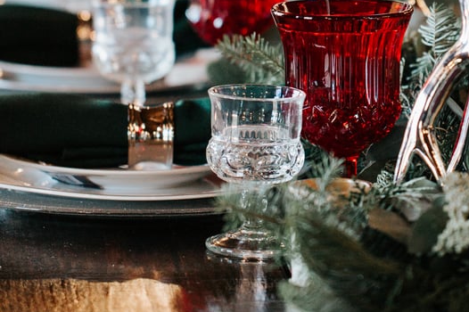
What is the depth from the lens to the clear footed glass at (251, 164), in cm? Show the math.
Opposite edges: (256, 84), (254, 261)
Physical span across the view ≈ 10.6 cm
Span in pixels = √((256 − 254)² + (261 − 84)²) = 177 px
Focal length ≈ 2640 px
Depth = focal length × physical span ÷ span in pixels = 2640 × 10.6 ÷ 177 = 158.1 cm
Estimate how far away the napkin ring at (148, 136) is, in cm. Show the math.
Opposite edges: (151, 105), (151, 169)
Physical span across the view ≈ 4.2 cm
Span in pixels = 169 − 105 = 64 px
Depth = focal length × physical span ÷ span in pixels = 2640 × 4.2 ÷ 64 = 173.2 cm
